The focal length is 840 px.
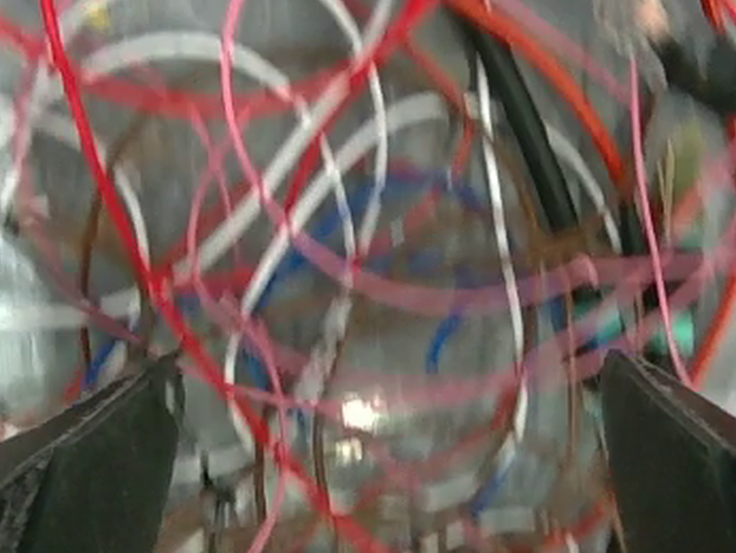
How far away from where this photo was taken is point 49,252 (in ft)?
0.480

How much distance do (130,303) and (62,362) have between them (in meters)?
0.016

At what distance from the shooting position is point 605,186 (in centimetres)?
16.8

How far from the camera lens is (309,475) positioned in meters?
0.168

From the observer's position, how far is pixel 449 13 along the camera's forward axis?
0.507 ft

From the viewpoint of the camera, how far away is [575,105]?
16.4 cm

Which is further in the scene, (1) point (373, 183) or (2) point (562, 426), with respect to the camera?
(2) point (562, 426)

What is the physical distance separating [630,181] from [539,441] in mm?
58

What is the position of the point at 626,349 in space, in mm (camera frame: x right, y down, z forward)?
(54, 15, 172)

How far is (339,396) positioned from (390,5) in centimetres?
7.5

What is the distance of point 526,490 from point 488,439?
16 mm

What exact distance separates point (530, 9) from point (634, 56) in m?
0.025

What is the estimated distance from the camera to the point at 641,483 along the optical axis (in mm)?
120

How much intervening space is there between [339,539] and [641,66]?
0.376 feet

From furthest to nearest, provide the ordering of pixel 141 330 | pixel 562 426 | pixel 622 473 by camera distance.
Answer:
pixel 562 426 > pixel 141 330 > pixel 622 473

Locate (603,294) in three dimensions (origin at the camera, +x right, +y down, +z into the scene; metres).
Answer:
(0.048, 0.004, 0.170)

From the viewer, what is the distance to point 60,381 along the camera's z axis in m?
0.153

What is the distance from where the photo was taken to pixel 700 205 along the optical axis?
0.590ft

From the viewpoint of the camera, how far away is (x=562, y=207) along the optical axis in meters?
0.166

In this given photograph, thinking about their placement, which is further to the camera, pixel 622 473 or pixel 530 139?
pixel 530 139

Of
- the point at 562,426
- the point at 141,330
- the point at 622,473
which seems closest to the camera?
the point at 622,473

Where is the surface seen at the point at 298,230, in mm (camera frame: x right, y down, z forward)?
(-13, -8, 155)
